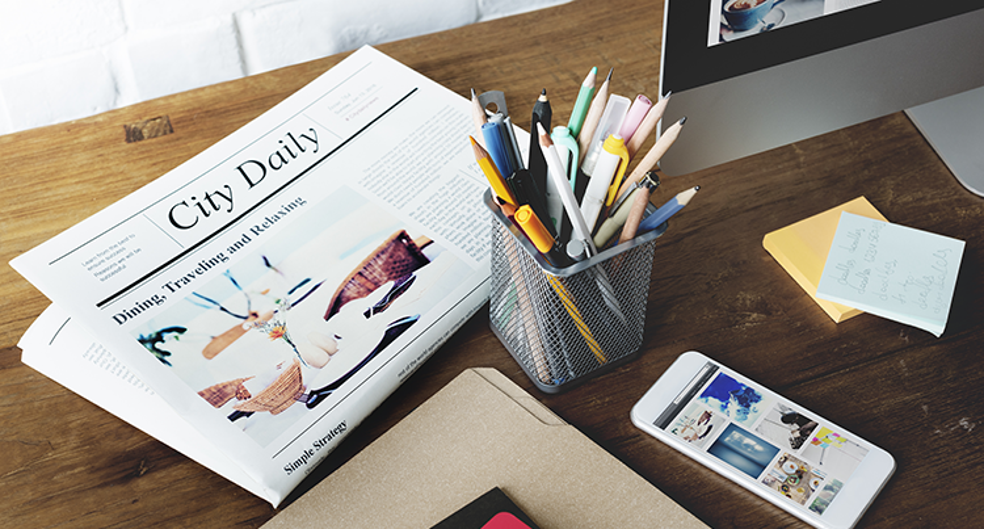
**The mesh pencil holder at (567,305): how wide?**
3.4 inches

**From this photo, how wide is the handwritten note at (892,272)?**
3.1 inches

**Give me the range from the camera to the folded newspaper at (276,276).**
21.1 inches

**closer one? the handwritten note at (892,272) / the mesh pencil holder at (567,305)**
the mesh pencil holder

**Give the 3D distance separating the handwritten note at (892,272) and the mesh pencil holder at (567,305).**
8.7 inches

